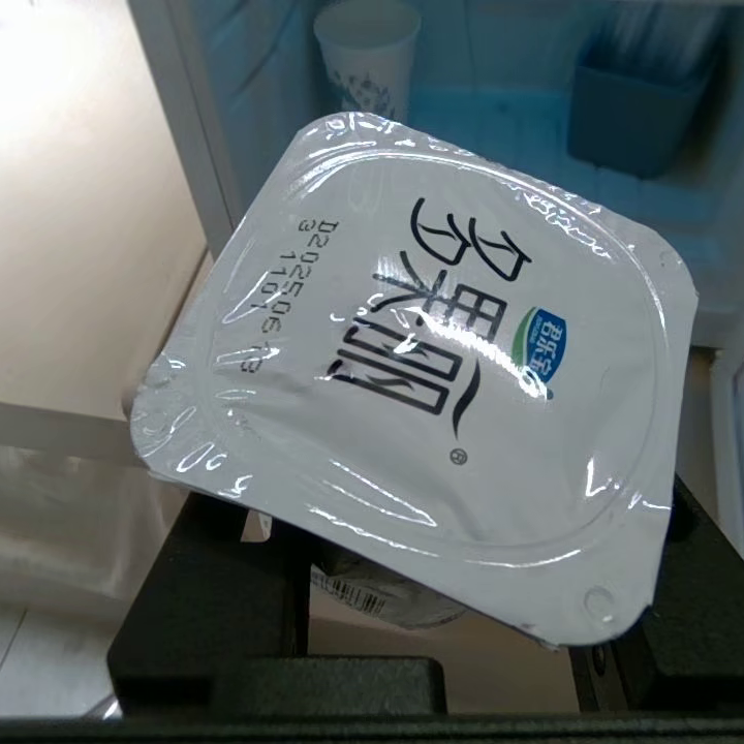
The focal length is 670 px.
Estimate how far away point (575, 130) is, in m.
0.493
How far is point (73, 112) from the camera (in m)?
0.688
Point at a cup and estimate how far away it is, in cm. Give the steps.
Pixel: (368, 29)
Edge pixels: (321, 48), (412, 62)
Span in the image = √((412 − 321)² + (62 − 48)²) = 92 px
Real span ≈ 6.4 cm
Depth = focal length × real span / span in the image = 670 × 6.4 / 92 = 46.6 cm
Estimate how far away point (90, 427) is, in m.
0.484
